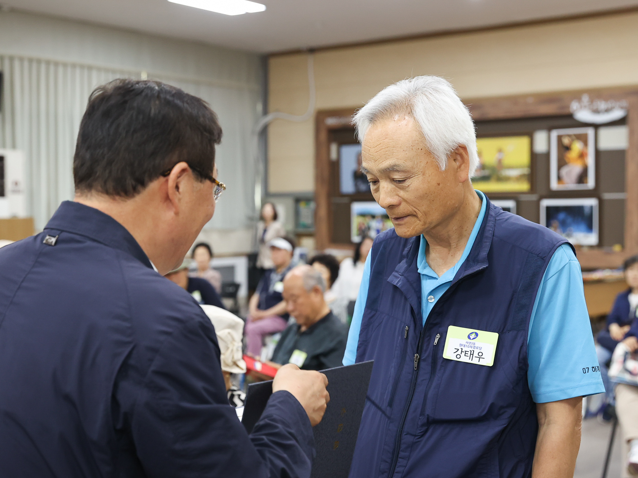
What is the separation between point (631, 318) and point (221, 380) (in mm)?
5473

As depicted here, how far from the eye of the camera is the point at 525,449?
4.62 ft

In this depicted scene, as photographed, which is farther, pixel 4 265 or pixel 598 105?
pixel 598 105

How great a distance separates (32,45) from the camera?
9011 mm

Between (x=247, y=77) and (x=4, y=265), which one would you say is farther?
(x=247, y=77)

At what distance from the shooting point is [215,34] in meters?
10.2

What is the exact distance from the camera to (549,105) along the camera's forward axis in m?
9.12

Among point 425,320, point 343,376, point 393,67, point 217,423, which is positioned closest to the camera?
point 217,423

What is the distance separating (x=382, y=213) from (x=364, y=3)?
3.11 m

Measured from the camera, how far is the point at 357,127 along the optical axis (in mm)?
1556

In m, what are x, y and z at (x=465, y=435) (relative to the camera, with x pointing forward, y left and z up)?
(1.38, -0.28, -0.37)

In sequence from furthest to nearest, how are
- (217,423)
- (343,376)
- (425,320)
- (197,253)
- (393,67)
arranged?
(393,67)
(197,253)
(425,320)
(343,376)
(217,423)

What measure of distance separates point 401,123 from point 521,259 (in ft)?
1.16

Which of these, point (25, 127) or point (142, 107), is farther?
point (25, 127)

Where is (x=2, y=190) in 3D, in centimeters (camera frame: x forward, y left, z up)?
(797, 355, 55)

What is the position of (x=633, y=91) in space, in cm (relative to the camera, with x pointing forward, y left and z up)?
(856, -361, 170)

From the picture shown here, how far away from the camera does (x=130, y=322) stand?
0.88 m

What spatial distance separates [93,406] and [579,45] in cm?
921

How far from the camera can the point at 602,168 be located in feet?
29.0

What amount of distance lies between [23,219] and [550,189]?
6326 millimetres

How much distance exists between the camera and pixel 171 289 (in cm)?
93

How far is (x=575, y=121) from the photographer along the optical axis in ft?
29.6

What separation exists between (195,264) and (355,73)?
427 centimetres
